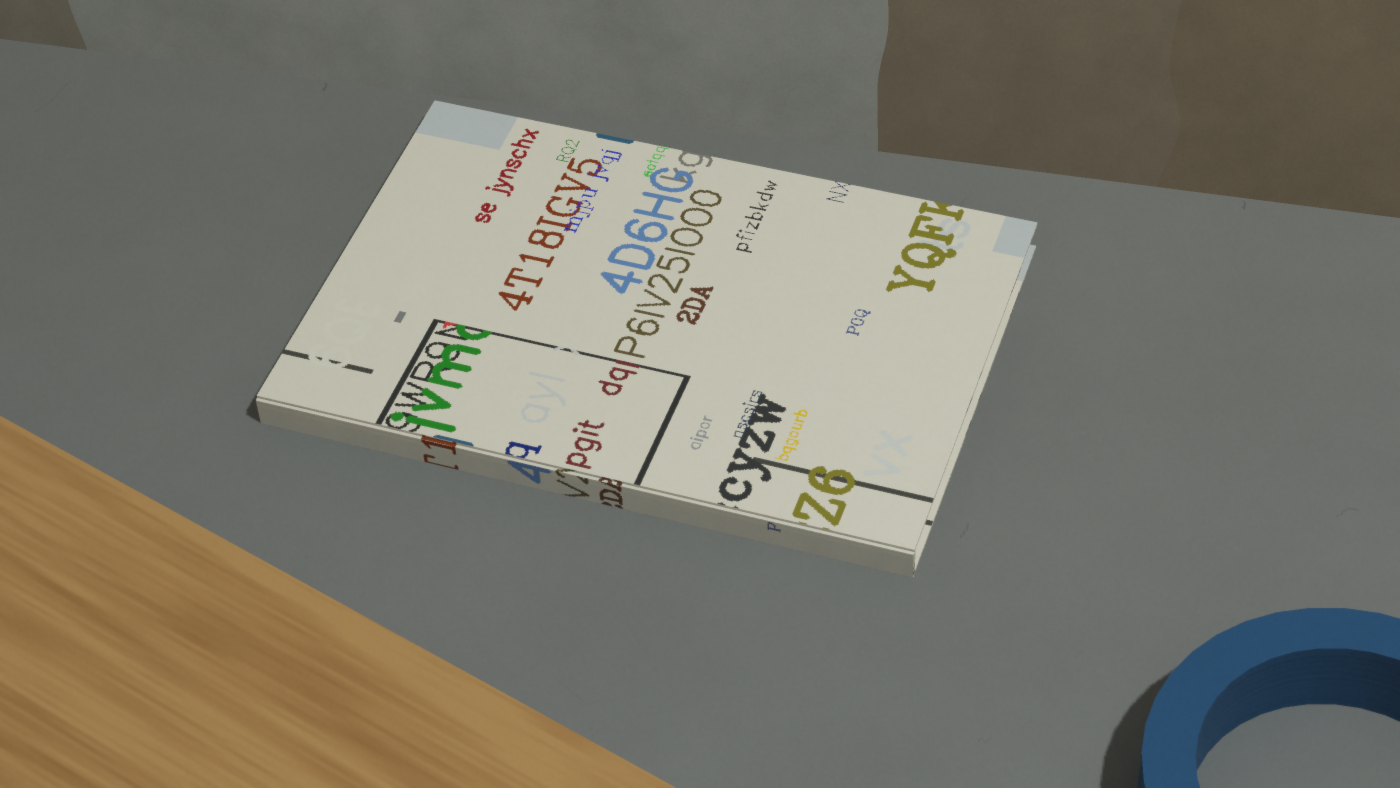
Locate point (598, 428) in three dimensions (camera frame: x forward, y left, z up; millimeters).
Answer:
(815, 29, -10)

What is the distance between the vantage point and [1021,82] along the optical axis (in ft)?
3.771

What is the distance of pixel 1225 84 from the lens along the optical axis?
1126 mm

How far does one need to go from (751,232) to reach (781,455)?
9.1 cm

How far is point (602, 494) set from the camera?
806 mm

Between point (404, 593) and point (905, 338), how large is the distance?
16.5 cm

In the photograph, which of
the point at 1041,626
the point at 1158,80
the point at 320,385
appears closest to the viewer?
the point at 1041,626

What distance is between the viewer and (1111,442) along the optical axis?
32.20 inches

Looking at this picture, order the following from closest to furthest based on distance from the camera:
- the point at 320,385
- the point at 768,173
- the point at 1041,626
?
the point at 1041,626 < the point at 320,385 < the point at 768,173

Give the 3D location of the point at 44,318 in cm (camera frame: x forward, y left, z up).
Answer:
(86.9, 20.0, 2.3)

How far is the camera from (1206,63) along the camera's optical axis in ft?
3.676

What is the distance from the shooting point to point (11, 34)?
126.4 cm

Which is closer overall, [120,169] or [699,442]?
[699,442]

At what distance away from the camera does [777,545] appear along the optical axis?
0.796 m

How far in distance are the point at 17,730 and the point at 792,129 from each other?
527mm

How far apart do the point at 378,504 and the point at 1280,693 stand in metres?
0.257

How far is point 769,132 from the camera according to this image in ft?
3.941

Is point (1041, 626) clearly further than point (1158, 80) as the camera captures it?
No

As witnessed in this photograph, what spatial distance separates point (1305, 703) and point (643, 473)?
192mm

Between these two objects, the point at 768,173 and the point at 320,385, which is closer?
the point at 320,385

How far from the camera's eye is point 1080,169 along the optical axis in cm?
117.6

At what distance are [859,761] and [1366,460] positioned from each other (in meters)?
0.178

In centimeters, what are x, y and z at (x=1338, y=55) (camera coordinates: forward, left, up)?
(110.2, -24.7, 13.1)
